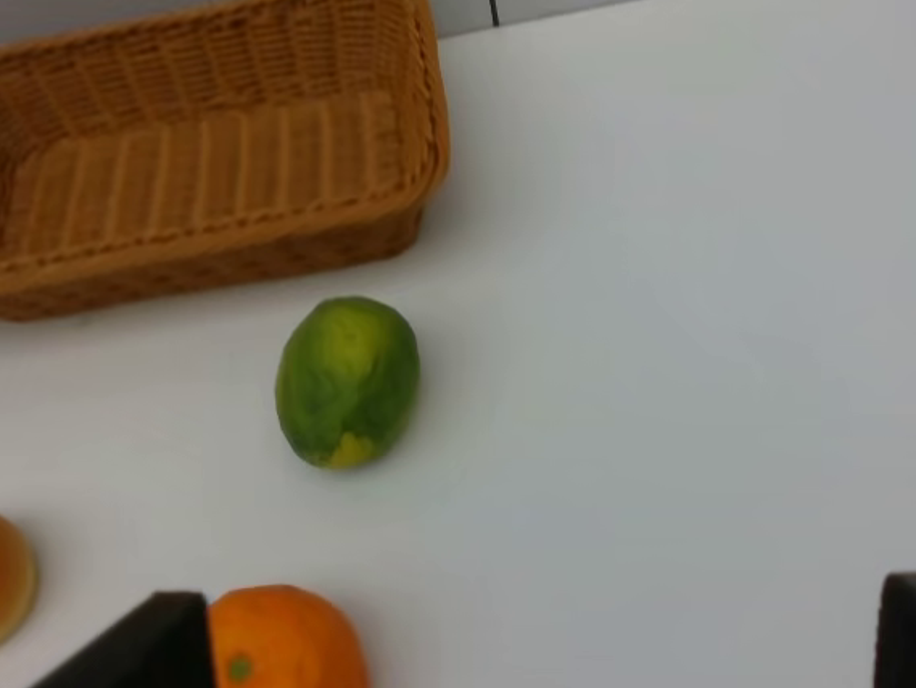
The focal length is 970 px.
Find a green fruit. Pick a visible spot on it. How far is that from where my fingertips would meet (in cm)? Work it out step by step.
Where the fingertips would meet: pixel (546, 633), depth ~ 12.0 cm
Green fruit: pixel (348, 382), depth ~ 41.8 cm
Ahead = object depth - fingertip depth = 41.8 - 12.0 = 29.8 cm
Right of the fingertips ~ -7.4 cm
Down from the fingertips ~ -3.2 cm
Total distance = sqrt(ahead**2 + right**2 + down**2) = sqrt(29.8**2 + (-7.4)**2 + (-3.2)**2) = 30.9 cm
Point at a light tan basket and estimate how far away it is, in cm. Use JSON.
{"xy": [206, 171], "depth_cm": 58.2}
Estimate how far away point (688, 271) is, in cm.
50.0
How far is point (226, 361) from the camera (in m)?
0.504
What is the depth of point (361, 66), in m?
0.603
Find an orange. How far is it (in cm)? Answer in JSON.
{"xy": [287, 677], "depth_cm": 34.7}
